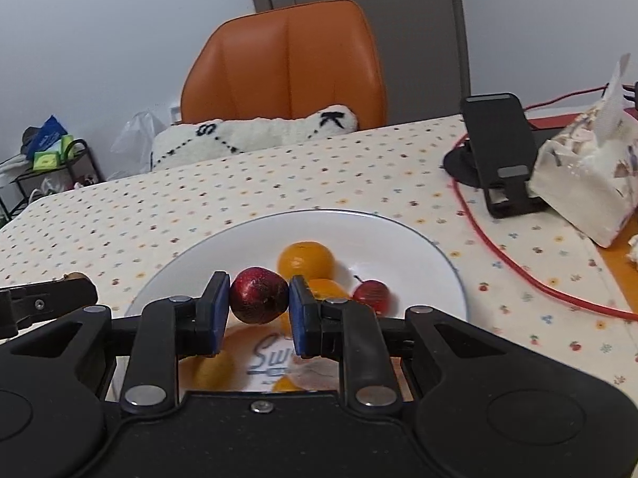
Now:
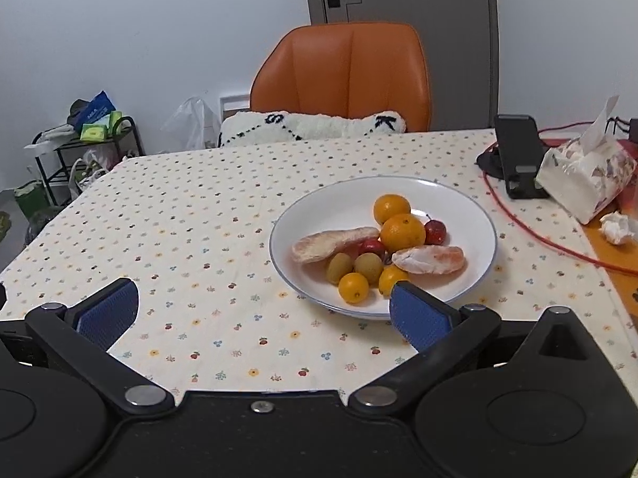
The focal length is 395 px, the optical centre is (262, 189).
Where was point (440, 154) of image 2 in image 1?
[392, 159]
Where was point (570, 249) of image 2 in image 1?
[588, 300]
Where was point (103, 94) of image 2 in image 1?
[53, 118]
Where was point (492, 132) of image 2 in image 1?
[461, 119]
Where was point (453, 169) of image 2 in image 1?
[410, 180]
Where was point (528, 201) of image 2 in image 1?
[518, 219]
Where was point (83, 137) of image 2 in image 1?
[36, 166]
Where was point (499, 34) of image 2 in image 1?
[463, 6]
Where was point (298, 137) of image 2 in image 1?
[233, 148]
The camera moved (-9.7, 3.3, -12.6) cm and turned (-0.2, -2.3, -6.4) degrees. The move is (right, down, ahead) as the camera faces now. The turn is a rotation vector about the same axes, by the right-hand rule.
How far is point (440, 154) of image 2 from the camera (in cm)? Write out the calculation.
Match in image 1: (392, 159)
Lens distortion: too large to triangulate
Depth by eye: about 52.3 cm
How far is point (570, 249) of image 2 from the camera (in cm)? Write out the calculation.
Match in image 1: (588, 300)
Lens distortion: too large to triangulate
Depth by eye: about 30.0 cm
